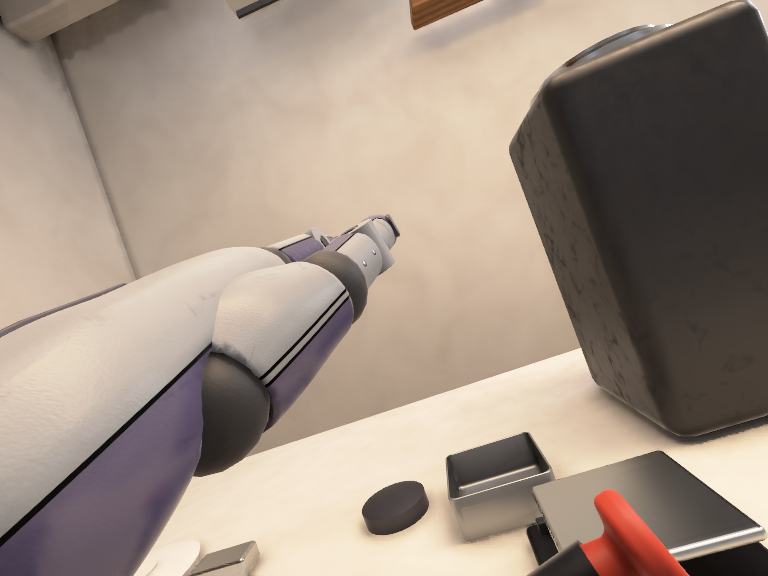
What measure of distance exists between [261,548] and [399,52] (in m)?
2.108

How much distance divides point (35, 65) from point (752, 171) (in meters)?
2.863

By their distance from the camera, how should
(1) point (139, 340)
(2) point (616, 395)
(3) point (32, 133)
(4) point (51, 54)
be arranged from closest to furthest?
(1) point (139, 340) → (2) point (616, 395) → (3) point (32, 133) → (4) point (51, 54)

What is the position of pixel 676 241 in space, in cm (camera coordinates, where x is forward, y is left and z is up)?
(52.7, -37.0, 5.9)

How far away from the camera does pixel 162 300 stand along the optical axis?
79 mm

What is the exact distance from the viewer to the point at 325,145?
6.886 ft

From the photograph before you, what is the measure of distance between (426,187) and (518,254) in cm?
55.1

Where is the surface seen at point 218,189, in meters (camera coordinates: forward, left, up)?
(2.170, 0.862, 0.513)

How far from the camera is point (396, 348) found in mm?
2082

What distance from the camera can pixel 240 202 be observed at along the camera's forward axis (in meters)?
2.158

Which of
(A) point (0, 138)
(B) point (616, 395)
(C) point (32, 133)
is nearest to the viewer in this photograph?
(B) point (616, 395)

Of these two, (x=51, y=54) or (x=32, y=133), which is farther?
(x=51, y=54)

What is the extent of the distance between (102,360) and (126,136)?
8.758 feet

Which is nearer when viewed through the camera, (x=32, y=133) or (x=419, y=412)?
(x=419, y=412)

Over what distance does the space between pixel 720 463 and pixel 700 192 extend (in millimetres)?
325

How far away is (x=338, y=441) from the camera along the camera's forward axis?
3.539 ft

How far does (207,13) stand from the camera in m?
2.154

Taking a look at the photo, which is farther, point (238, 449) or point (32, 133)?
point (32, 133)

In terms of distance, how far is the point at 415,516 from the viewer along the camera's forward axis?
58.7cm

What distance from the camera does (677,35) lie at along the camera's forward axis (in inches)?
20.56

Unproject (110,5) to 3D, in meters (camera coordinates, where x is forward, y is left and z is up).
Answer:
(2.215, 1.454, 1.502)

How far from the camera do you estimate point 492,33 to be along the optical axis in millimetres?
1991

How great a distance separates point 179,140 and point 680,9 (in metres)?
2.488
